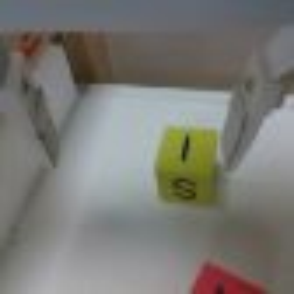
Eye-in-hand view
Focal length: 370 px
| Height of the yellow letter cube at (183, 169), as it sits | 3.6 centimetres |
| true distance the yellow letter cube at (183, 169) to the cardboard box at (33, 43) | 11.7 centimetres |
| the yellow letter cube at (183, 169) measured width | 3.2 centimetres |
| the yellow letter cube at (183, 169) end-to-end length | 4.6 centimetres |
